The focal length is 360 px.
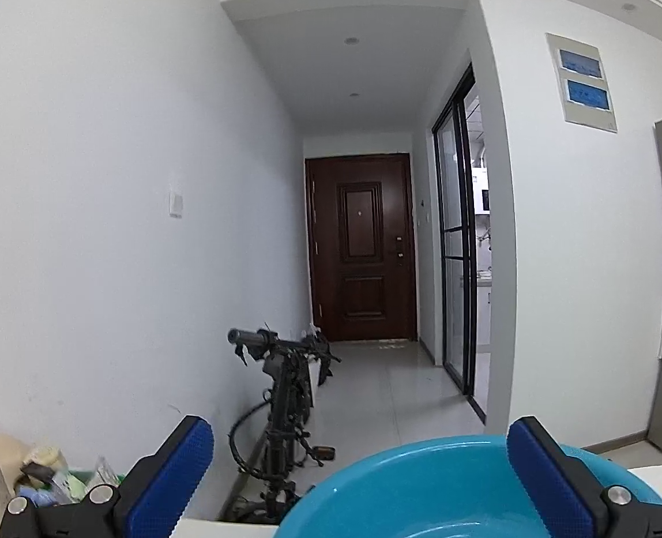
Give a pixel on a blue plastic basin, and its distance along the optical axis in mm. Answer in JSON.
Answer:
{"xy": [361, 531], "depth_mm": 269}

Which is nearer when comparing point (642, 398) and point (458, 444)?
point (458, 444)

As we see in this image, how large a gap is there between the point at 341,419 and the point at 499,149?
185.2 cm

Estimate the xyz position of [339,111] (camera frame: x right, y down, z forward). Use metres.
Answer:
(0.055, -1.553, 3.233)

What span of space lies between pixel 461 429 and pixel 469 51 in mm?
2175

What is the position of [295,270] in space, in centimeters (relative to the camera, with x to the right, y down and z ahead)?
(-32.5, 0.8, 324.4)

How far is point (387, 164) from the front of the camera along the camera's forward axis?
12.786 ft

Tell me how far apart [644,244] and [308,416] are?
7.289 feet

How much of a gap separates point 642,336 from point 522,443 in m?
1.85

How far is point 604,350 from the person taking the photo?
124.2cm

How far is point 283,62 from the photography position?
2.20m

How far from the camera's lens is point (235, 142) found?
5.739 feet

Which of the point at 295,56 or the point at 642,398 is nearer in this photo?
the point at 642,398

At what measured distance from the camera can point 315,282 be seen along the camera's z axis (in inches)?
159.76

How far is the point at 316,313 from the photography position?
407.3 cm

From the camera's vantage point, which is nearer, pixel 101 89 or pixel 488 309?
pixel 101 89

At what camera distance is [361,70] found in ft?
7.81

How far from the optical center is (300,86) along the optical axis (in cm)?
262.5

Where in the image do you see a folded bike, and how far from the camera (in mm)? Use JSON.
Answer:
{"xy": [280, 398], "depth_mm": 917}
